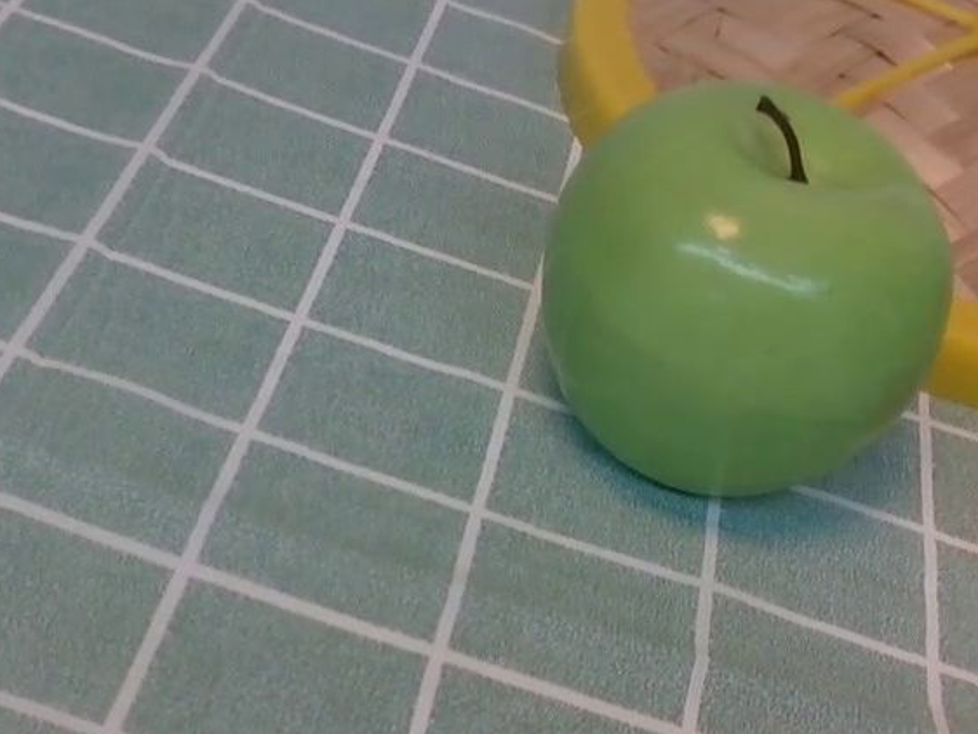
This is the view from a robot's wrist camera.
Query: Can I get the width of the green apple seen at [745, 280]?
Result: 7.7 cm
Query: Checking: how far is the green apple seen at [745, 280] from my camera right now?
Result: 28.4 cm
